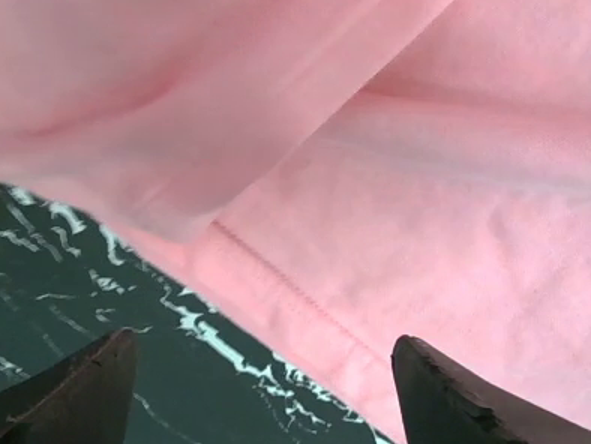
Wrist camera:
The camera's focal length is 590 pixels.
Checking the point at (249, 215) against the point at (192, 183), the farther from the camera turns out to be the point at (249, 215).
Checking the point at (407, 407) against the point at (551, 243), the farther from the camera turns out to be the point at (551, 243).
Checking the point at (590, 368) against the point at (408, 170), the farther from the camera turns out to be the point at (590, 368).
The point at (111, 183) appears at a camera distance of 16.0 centimetres.
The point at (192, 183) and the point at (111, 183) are 2.6 centimetres apart.
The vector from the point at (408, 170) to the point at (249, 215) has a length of 5.2 centimetres.
